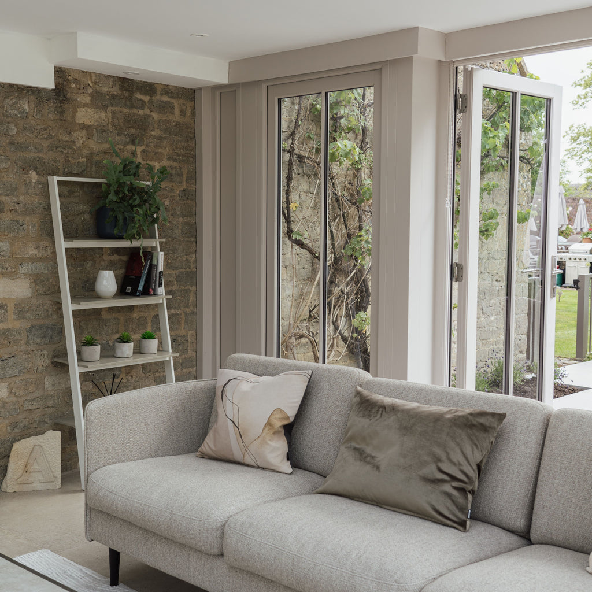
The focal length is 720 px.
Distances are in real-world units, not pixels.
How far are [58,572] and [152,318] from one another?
78.7 inches

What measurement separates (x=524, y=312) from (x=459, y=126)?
107 cm

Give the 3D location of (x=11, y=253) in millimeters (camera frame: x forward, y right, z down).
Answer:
(3941, -1553, -232)

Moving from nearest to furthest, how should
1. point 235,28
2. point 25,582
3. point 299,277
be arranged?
1. point 25,582
2. point 235,28
3. point 299,277

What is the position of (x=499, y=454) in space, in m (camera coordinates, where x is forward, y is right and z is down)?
(2.33, 0.66, 0.51)

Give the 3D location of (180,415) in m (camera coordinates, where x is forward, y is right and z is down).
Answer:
(3.07, -0.49, 0.51)

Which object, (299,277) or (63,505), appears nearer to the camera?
(63,505)

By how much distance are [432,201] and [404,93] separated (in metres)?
0.59

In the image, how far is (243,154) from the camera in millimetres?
4594

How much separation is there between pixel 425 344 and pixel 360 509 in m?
1.73

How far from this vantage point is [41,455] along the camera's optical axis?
398cm

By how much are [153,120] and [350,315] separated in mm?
1758

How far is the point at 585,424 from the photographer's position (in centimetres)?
220

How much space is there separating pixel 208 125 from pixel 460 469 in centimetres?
319

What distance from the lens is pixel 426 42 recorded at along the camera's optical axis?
3678 mm

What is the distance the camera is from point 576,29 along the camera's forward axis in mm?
3336

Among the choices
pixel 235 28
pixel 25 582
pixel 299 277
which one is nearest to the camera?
pixel 25 582

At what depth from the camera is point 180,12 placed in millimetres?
3383

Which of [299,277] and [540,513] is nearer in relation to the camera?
[540,513]

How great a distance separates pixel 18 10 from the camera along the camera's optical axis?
3373 millimetres

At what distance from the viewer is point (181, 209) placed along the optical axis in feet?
15.6

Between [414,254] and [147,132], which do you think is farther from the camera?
[147,132]

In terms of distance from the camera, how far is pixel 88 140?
4.25 metres
